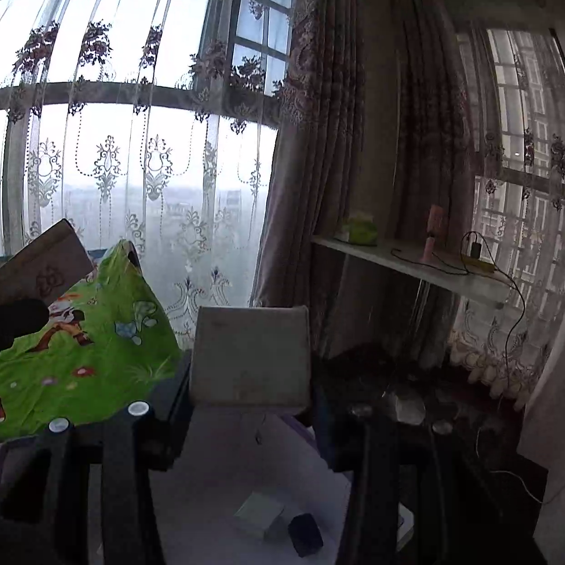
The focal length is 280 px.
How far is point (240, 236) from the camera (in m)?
1.029
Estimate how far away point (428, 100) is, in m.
0.920
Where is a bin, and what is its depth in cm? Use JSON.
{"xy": [228, 459], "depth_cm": 32.5}
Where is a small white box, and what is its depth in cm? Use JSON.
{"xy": [258, 513], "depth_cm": 25.3}
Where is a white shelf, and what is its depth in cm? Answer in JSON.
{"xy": [411, 265], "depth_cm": 67.3}
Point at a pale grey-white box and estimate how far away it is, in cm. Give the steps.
Location: (251, 351)
Edge pixels: (191, 360), (310, 360)
Size in pixels = 310 − 191 = 119 px
Physical size ≈ 4.6 cm
Distance from the camera = focal length × physical size ÷ size in pixels = 280 × 4.6 ÷ 119 = 10.8 cm
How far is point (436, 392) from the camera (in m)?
1.151
